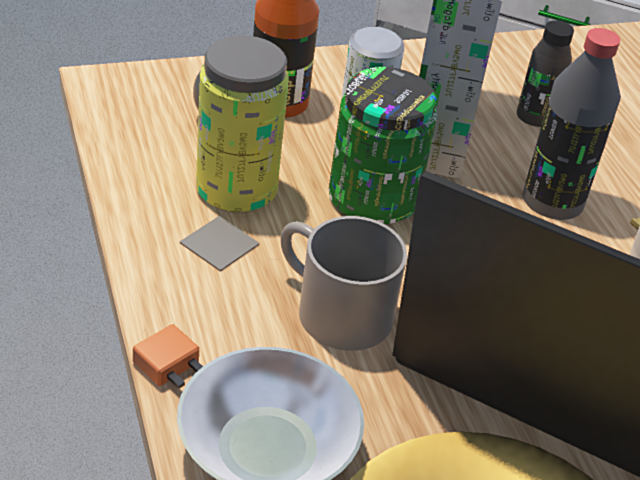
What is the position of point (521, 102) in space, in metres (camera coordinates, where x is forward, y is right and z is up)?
(1.248, 0.218, 0.148)

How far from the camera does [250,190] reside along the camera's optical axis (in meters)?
1.073

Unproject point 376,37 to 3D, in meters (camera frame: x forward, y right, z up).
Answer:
(1.099, 0.054, 0.193)

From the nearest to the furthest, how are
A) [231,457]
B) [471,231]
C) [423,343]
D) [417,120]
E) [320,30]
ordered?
[471,231] < [231,457] < [423,343] < [417,120] < [320,30]

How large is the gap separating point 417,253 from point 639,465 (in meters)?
0.243

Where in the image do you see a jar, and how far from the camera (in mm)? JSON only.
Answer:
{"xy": [241, 123], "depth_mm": 1019}

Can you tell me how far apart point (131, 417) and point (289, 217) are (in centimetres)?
97.8

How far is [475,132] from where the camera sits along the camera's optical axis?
1.230 metres

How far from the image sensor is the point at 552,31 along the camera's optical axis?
3.889 ft

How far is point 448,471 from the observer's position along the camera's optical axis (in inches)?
34.72

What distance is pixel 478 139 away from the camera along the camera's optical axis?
1222 mm

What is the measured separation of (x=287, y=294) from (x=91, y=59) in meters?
1.867

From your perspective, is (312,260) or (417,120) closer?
(312,260)

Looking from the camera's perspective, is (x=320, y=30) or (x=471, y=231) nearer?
(x=471, y=231)

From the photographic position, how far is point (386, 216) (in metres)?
1.090

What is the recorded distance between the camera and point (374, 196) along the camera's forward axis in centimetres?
107.2

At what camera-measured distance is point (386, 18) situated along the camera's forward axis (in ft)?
8.043

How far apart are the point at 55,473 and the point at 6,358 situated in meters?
0.269
